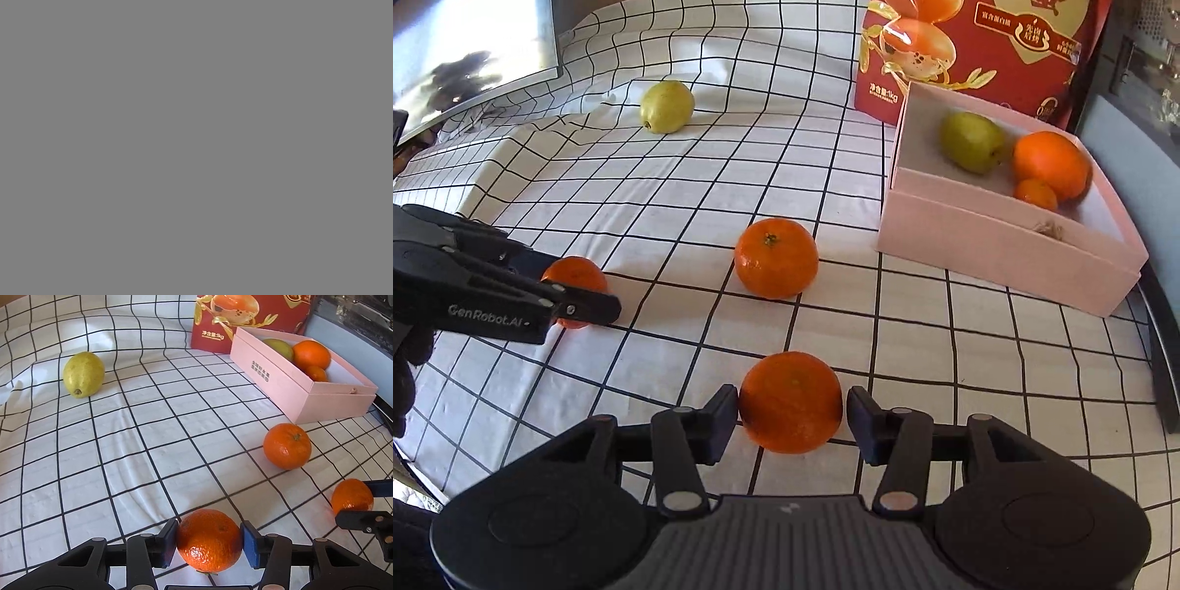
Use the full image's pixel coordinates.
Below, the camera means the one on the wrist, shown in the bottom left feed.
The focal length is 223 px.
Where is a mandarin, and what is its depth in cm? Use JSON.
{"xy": [208, 540], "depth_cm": 12.4}
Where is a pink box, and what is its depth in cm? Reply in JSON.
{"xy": [305, 395], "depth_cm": 24.2}
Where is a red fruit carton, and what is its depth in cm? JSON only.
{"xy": [251, 309], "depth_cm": 30.9}
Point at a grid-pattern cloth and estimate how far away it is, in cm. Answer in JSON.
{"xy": [118, 454], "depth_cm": 20.7}
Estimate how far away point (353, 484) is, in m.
0.178
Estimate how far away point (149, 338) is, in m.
0.323
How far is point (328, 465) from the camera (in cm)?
23.6
